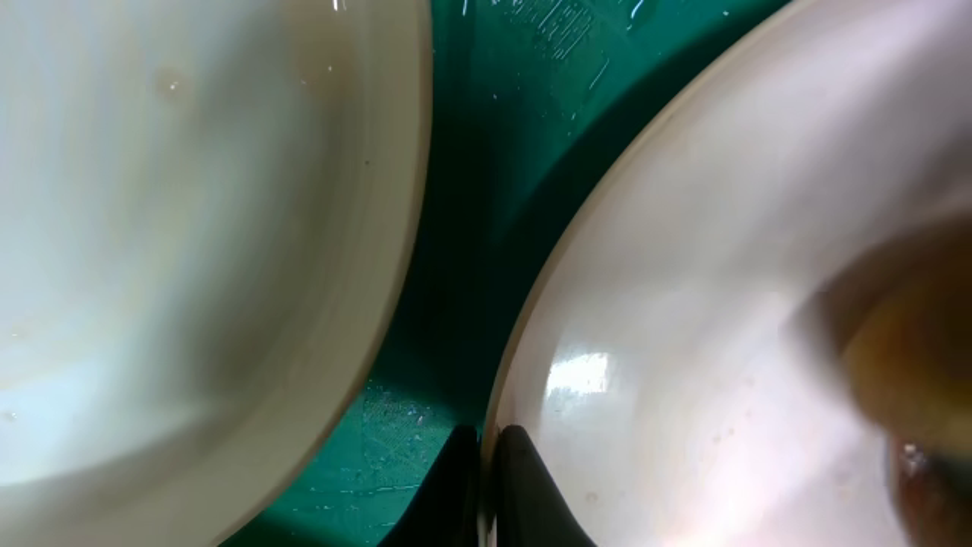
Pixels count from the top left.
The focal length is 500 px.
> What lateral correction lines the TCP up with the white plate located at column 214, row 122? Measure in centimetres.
Should be 4.3 centimetres left.
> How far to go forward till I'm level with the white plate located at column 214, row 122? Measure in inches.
Looks like 0.4 inches.
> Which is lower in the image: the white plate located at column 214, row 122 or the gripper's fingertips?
The gripper's fingertips are lower in the image.
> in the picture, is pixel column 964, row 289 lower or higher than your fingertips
Pixel column 964, row 289 is higher in the picture.
